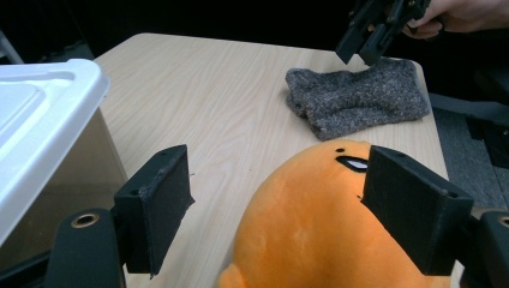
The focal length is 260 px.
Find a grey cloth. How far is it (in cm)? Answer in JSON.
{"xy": [347, 101], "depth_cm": 32.5}
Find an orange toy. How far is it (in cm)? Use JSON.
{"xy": [313, 243], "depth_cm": 13.1}
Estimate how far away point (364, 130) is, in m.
0.333
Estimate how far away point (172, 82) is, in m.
0.437
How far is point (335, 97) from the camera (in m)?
0.320
